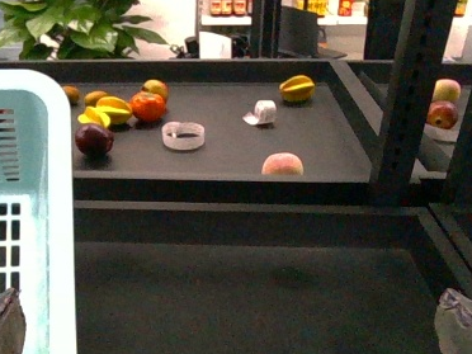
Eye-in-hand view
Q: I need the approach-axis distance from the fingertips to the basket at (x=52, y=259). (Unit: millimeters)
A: 198
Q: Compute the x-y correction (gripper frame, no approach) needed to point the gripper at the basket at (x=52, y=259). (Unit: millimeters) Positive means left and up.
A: [+93, -145]
